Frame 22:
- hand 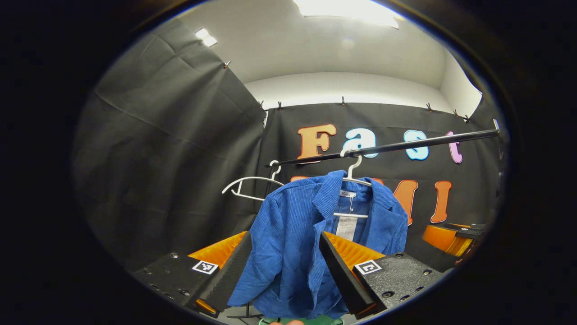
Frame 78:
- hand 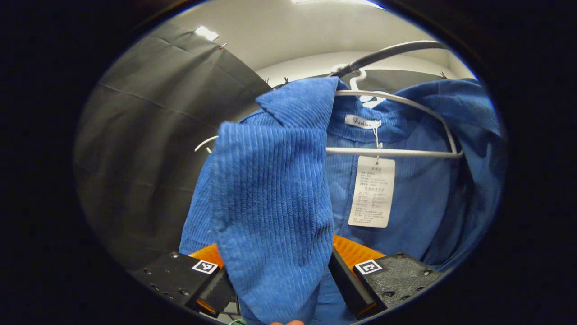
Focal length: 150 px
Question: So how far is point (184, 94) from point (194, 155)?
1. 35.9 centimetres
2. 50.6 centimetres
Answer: 1

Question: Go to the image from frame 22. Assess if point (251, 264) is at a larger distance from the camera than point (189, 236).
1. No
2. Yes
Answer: 1

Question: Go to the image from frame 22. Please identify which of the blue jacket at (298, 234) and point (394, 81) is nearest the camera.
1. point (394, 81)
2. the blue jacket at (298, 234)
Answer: 2

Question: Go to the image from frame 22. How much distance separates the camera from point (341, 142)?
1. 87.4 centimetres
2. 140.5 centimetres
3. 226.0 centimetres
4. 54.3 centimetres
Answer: 1

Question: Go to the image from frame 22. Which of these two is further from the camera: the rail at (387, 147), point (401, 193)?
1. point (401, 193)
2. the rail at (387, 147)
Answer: 1

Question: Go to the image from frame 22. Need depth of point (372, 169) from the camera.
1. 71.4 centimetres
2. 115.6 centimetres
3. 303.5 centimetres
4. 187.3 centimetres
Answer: 1

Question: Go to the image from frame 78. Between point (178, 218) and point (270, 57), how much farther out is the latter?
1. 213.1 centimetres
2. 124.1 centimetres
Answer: 2

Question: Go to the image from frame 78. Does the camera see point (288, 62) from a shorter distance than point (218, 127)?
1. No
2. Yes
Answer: 1

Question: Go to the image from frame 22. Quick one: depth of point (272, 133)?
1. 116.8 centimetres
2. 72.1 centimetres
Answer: 1

